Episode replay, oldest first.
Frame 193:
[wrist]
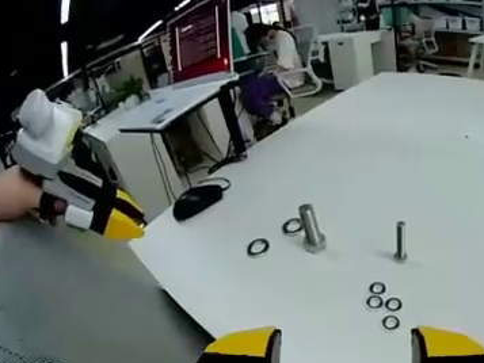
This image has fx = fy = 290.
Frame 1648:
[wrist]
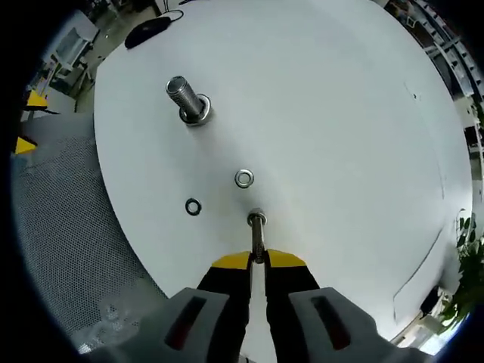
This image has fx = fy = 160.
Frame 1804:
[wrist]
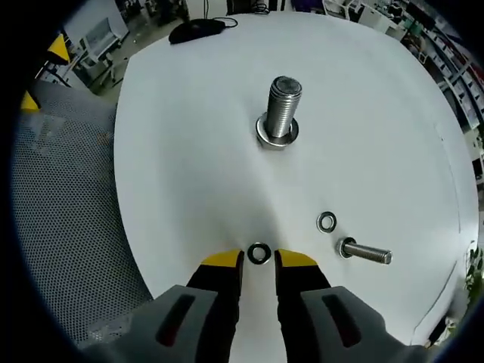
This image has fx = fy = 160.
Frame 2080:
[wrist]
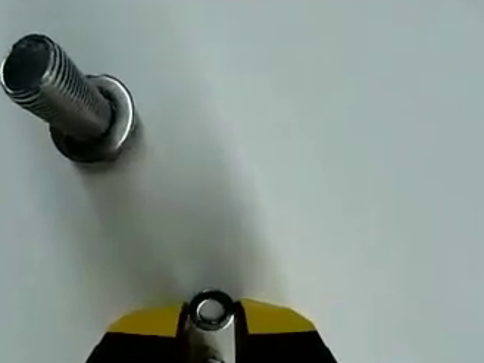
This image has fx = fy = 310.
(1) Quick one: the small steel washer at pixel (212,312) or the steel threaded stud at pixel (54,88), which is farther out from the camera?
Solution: The small steel washer
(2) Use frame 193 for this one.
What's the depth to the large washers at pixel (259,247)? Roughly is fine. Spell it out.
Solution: Sixteen inches
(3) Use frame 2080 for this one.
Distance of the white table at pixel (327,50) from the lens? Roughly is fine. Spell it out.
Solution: Six inches
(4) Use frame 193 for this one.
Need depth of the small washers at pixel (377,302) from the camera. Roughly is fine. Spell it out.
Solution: Ten inches
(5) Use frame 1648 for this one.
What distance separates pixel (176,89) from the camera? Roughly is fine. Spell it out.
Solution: Four inches
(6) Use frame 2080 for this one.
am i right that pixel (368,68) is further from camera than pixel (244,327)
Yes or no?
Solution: Yes
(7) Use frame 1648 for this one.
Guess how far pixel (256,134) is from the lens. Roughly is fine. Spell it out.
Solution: Seven inches
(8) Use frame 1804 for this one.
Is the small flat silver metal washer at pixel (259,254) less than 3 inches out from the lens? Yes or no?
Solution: No
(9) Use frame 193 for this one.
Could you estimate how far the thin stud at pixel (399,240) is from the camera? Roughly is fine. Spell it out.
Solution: Eleven inches
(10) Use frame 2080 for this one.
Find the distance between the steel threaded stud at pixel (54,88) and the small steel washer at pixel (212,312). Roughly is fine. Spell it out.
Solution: Four inches
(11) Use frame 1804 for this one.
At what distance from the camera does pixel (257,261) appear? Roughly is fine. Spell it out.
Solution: Five inches
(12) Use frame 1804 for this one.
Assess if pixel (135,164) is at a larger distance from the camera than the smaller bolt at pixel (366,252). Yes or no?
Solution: Yes
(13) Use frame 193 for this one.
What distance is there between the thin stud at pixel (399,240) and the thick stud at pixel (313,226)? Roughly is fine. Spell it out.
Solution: Four inches
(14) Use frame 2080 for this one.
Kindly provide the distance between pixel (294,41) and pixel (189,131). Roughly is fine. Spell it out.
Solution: Three inches
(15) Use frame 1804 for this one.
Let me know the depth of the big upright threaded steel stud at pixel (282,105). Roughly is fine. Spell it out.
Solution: Three inches
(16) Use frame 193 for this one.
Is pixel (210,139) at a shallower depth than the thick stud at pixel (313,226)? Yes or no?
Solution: No
